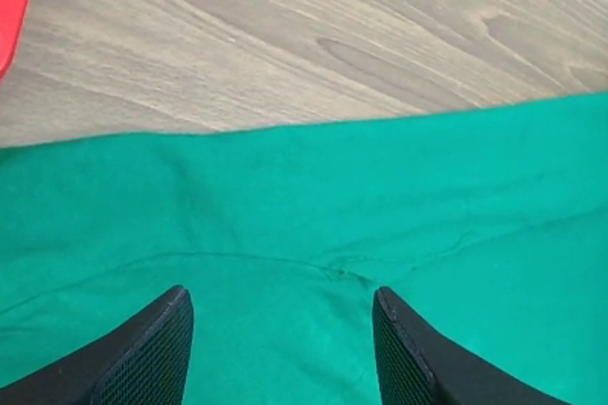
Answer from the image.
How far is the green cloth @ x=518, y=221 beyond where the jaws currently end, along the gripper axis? 7.6 inches
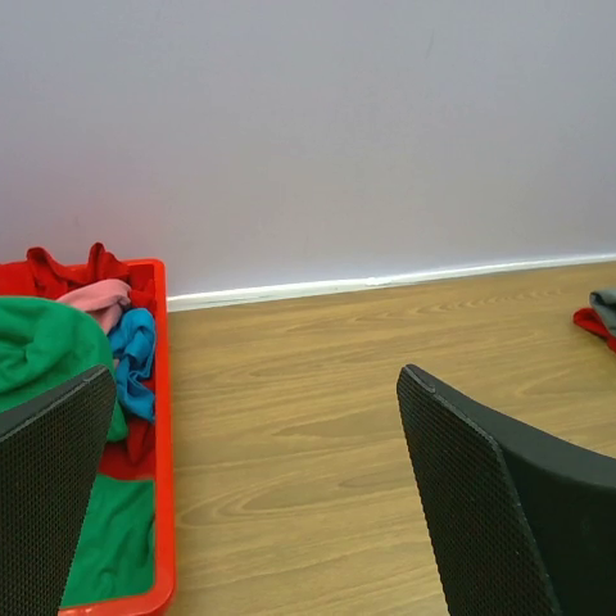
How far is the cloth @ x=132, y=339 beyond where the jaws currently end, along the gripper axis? 8.9 inches
